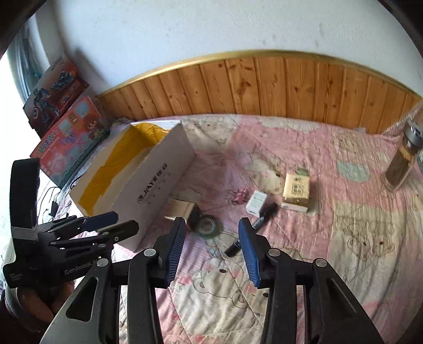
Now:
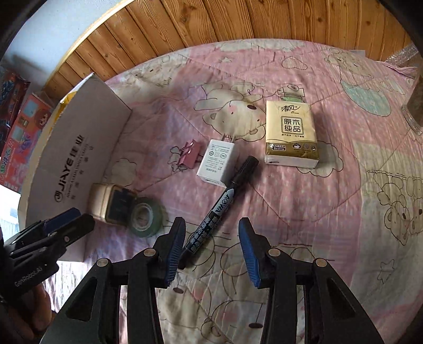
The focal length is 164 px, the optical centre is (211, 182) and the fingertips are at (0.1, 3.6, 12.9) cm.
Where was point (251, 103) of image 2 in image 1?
[278, 172]
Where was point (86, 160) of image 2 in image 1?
[164, 181]
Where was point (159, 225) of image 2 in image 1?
[216, 232]
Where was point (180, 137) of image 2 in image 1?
[234, 185]
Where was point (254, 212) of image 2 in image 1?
[272, 230]
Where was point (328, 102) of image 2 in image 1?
[323, 175]
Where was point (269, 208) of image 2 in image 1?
[279, 229]
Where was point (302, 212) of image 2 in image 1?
[296, 233]
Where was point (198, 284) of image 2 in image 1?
[236, 267]
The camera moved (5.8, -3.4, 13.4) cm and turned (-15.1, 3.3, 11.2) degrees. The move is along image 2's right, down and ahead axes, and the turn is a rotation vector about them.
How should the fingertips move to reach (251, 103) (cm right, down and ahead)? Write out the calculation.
Same point in image 1: (278, 172)
Lens distortion: too large to triangulate
Depth by eye ≈ 17.8 cm
Right of the camera ≈ 4.9 cm
Down from the camera ≈ -9.5 cm
From the fingertips = (right, down, depth) − fingertips = (4.9, -9.5, 17.8) − (0.1, 3.6, 12.9) = (4.8, -13.1, 4.9) cm
Between the fingers? no
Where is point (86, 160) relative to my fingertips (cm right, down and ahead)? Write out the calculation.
Same point in image 1: (164, 181)
Lens distortion: too large to triangulate
Depth by eye ≈ 17.6 cm
Right of the camera ≈ -17.2 cm
Down from the camera ≈ -3.0 cm
From the fingertips = (right, down, depth) − fingertips = (-17.2, -3.0, 17.6) − (0.1, 3.6, 12.9) = (-17.3, -6.6, 4.7) cm
Between the fingers? no
